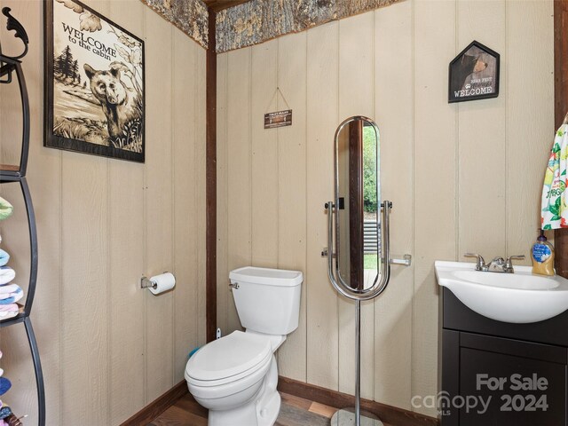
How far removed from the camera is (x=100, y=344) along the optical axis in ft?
4.46

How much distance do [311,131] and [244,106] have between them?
1.74ft

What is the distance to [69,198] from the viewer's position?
1242 millimetres

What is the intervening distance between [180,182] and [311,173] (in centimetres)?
81

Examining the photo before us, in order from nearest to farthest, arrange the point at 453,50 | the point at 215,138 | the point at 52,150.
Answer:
the point at 52,150 → the point at 453,50 → the point at 215,138

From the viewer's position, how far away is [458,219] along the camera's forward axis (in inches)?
56.7

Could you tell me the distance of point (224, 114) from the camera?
2.03 meters

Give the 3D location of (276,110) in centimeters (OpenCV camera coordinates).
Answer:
(-5, -66, 186)

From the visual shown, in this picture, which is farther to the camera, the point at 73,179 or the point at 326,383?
the point at 326,383

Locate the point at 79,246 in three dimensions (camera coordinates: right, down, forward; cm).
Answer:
(-90, 15, 128)

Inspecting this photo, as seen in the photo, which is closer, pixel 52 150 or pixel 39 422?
pixel 39 422

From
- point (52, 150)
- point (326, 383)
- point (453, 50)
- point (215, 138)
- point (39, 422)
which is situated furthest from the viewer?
point (215, 138)

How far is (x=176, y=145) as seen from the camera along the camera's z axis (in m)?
1.77

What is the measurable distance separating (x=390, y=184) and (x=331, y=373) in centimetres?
116

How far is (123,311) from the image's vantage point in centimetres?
146

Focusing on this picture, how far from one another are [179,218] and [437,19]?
1.78m

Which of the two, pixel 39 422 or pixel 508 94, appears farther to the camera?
pixel 508 94

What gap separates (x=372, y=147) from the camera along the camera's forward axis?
159cm

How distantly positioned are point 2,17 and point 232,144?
46.9 inches

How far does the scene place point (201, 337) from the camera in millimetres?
1974

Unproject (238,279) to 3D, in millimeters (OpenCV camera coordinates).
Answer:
(-275, 397, 1742)

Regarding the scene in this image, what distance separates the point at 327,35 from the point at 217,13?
863mm

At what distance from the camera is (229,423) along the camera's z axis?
1390 mm
